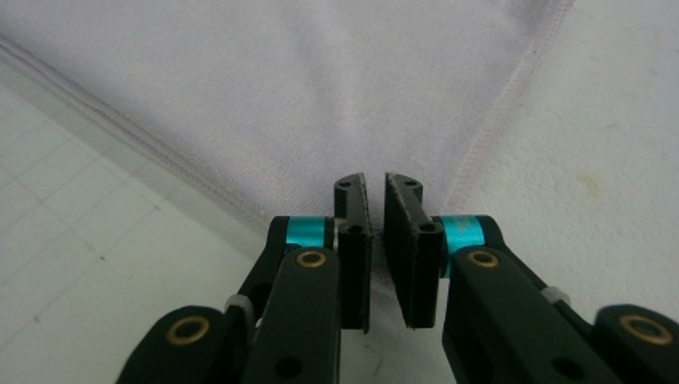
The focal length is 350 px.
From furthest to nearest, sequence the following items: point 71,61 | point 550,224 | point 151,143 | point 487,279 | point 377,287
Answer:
point 71,61 → point 151,143 → point 550,224 → point 377,287 → point 487,279

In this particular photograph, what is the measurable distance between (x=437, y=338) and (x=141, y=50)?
192 mm

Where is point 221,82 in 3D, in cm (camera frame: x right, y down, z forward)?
(-5.5, -5.1, 16.4)

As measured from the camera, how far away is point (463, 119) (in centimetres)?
14.4

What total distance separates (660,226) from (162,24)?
0.795 feet

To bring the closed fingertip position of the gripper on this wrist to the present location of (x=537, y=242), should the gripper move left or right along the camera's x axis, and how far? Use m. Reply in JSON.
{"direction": "right", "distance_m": 0.057}

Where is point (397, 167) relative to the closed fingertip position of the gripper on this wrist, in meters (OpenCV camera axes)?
(0.014, -0.016, 0.021)

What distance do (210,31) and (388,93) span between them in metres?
0.105

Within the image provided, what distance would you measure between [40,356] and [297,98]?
0.126 metres

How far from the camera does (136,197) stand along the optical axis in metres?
0.131

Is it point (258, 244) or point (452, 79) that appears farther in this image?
point (452, 79)

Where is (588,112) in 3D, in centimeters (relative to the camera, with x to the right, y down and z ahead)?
(10.3, -3.3, 14.3)

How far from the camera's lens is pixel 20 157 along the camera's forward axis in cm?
14.5

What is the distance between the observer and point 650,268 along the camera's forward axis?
0.355ft

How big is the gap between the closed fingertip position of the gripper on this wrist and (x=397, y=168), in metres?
0.029

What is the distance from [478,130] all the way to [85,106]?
17.5 centimetres

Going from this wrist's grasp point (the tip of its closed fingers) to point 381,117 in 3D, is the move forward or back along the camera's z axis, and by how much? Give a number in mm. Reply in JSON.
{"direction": "forward", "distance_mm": 35}

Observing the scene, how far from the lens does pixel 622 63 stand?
0.158 meters

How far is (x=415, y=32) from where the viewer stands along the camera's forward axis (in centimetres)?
17.6

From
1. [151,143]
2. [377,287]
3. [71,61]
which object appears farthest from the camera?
[71,61]

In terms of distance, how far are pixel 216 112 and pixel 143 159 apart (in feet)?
0.118

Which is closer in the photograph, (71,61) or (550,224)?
(550,224)

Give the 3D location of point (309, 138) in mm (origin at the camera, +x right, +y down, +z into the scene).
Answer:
(-12, -22, 143)

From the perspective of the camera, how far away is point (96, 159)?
0.143 metres

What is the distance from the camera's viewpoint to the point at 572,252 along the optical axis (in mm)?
112

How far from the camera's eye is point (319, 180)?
0.132 metres

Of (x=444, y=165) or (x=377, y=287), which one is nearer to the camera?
(x=377, y=287)
